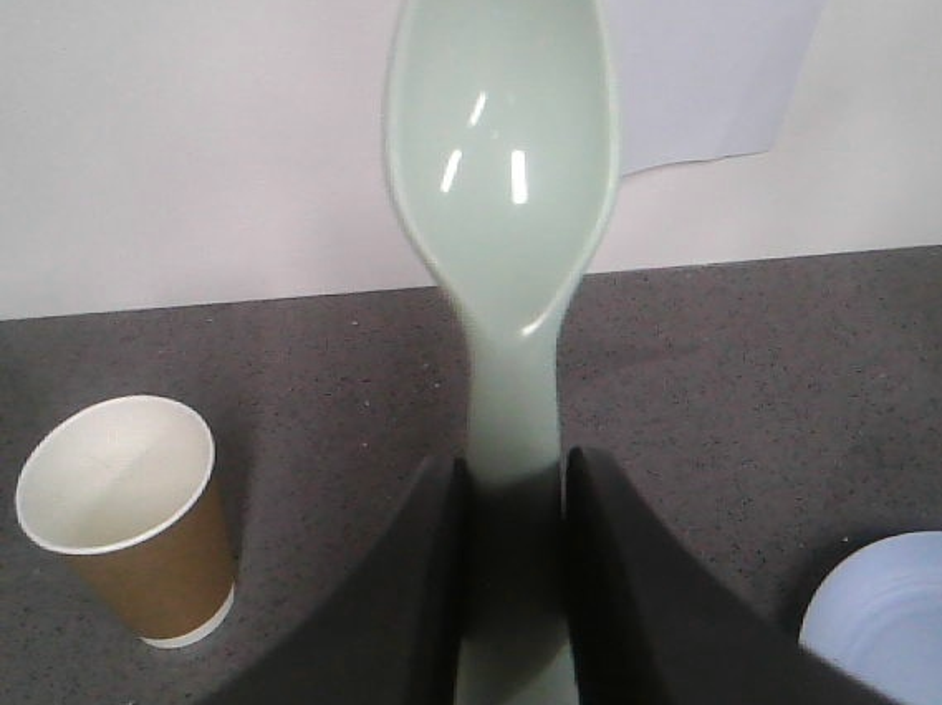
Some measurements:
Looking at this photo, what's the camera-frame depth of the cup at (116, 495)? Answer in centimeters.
44.7 cm

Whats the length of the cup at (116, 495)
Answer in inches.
5.2 in

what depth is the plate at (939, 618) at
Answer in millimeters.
478 mm

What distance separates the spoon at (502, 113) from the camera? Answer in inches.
4.9 in

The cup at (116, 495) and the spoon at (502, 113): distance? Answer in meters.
0.408 m

